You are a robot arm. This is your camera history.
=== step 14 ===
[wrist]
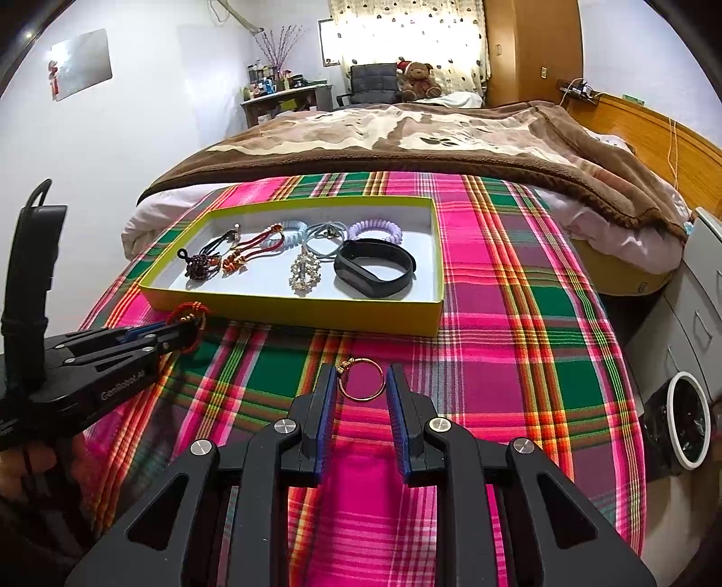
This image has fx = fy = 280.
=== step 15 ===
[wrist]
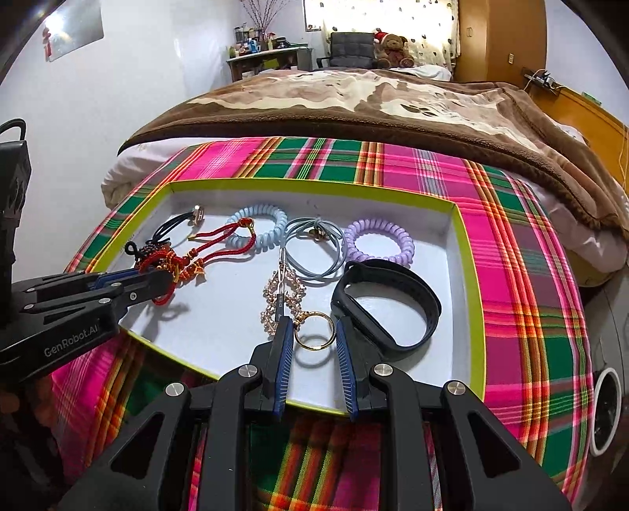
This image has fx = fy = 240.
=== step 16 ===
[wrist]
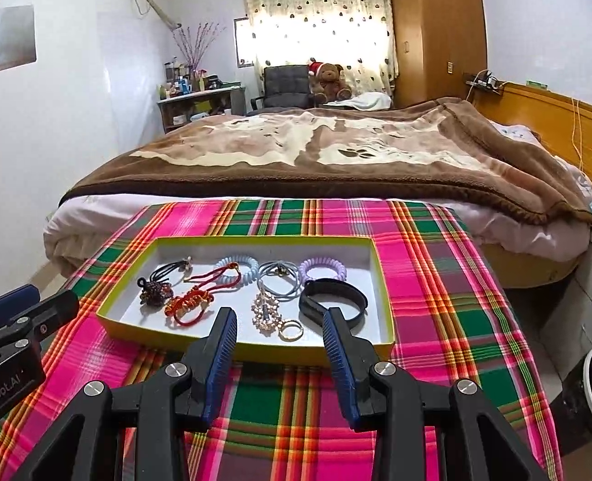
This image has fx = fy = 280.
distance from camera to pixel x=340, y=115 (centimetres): 163.7
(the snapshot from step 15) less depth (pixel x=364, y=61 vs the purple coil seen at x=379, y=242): purple coil seen at x=379, y=242
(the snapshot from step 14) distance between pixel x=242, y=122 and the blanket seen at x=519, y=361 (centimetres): 269.4
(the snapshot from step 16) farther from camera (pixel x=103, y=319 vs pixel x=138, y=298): pixel x=138, y=298
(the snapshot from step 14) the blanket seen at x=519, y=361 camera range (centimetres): 16.1
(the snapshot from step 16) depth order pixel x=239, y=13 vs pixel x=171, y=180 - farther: pixel x=239, y=13
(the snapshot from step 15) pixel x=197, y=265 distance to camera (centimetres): 17.0
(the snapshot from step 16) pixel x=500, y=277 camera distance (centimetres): 61.0
